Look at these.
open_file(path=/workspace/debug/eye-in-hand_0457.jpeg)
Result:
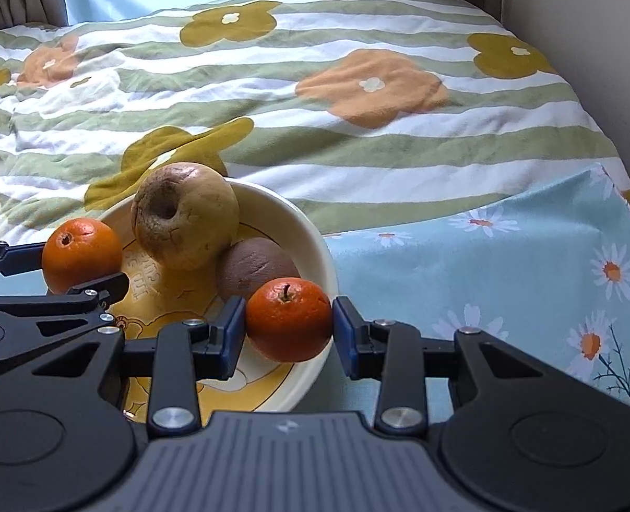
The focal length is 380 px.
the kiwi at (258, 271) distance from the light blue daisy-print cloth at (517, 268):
18.6 centimeters
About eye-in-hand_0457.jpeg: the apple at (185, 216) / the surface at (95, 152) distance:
56.0 centimeters
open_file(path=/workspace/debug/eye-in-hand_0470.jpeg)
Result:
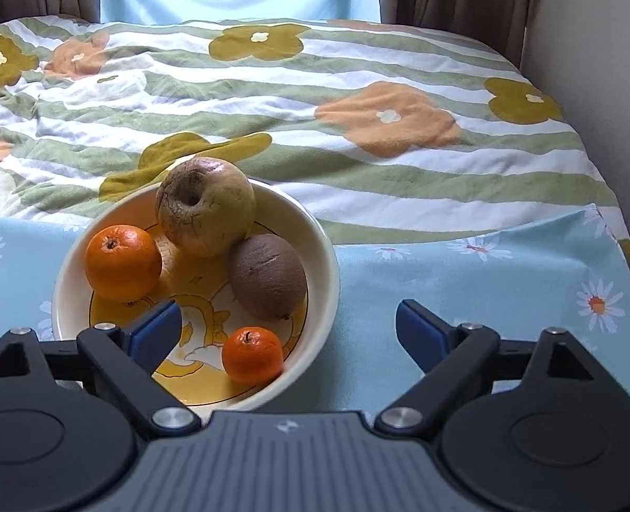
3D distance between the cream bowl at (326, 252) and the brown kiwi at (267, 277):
4.4 centimeters
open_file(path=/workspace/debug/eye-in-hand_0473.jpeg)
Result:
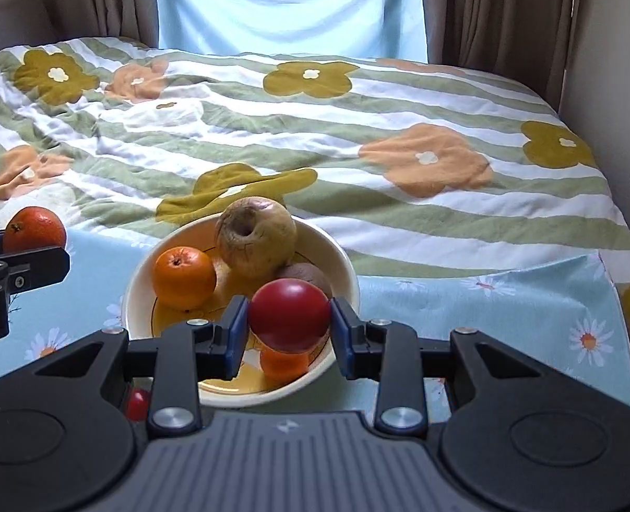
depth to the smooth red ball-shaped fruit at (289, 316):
12.8 centimeters
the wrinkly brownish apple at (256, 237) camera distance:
31.5 centimeters
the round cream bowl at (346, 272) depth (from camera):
32.4 centimeters
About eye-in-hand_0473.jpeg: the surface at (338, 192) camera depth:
68.7 centimeters
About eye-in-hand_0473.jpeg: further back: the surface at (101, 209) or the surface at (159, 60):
the surface at (159, 60)
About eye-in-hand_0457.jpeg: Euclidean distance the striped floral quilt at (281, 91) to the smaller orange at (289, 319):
65.9 centimeters
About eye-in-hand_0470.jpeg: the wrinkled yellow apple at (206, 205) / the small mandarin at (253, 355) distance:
10.0 centimeters
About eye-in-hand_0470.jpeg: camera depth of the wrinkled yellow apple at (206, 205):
24.3 centimeters
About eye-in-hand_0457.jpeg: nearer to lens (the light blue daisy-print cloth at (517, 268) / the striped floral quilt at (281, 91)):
the light blue daisy-print cloth
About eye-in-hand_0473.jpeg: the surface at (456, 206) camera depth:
68.3 centimeters
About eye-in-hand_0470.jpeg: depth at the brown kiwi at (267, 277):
24.0 centimeters
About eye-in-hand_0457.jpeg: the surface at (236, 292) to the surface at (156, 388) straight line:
15.4 centimeters
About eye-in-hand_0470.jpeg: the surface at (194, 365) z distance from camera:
23.5 centimeters
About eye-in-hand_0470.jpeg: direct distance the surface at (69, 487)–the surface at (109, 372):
3.3 centimeters
